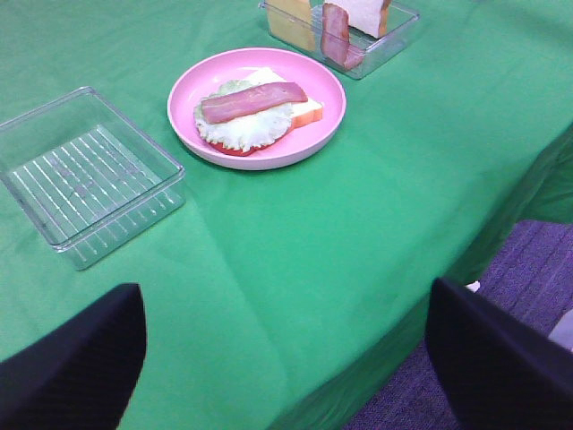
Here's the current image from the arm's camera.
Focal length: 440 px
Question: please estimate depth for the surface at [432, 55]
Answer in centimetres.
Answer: ~63.8 cm.

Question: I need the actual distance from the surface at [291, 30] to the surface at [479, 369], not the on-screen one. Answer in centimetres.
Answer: ~60.8 cm.

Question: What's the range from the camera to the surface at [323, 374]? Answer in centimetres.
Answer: ~35.8 cm.

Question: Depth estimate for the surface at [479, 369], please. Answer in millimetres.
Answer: ~94 mm.

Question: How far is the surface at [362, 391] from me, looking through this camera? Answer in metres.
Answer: ~0.464 m.

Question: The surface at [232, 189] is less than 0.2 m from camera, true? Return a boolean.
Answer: False

